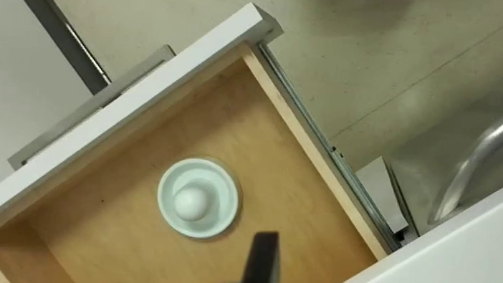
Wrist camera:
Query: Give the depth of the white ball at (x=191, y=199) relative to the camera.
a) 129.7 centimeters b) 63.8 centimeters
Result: b) 63.8 centimeters
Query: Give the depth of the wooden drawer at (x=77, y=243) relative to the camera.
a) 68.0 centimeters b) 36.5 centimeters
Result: a) 68.0 centimeters
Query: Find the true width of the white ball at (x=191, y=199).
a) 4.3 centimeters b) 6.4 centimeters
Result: a) 4.3 centimeters
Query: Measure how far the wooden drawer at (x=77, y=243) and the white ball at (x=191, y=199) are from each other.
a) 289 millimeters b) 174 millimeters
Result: b) 174 millimeters
